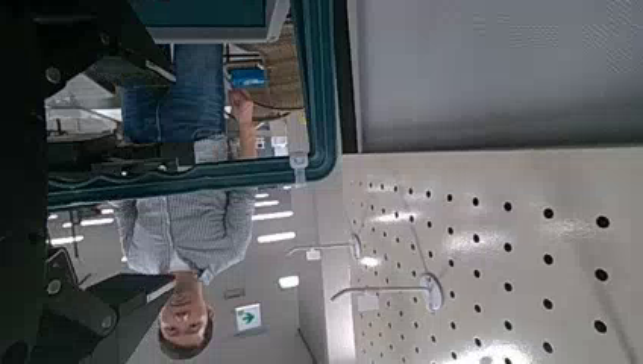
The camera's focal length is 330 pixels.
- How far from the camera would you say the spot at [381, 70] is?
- about 426 millimetres
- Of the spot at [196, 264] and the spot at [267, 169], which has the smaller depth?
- the spot at [267, 169]
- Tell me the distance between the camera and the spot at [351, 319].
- about 2310 millimetres
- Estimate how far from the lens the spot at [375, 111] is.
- about 452 millimetres
